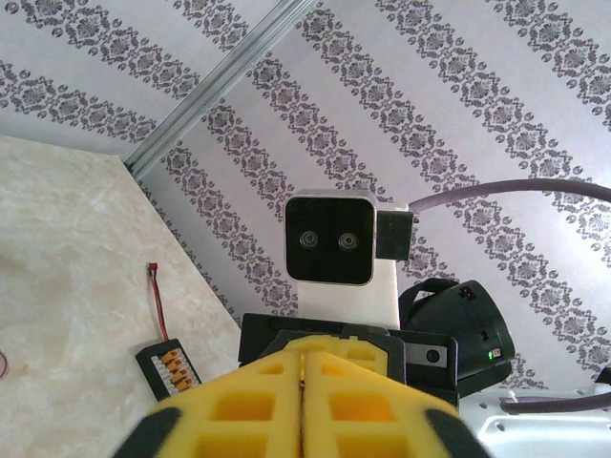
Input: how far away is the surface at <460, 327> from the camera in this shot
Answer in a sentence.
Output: It's about 9.1 in away.
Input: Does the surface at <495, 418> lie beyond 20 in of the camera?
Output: No.
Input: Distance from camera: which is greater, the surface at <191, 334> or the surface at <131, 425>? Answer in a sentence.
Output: The surface at <191, 334> sits farther back.
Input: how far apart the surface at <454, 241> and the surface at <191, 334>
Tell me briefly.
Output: Roughly 19.0 in.
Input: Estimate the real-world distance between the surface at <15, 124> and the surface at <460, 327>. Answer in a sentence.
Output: The distance is about 26.2 in.
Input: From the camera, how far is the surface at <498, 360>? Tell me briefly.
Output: Somewhere near 9.0 in.
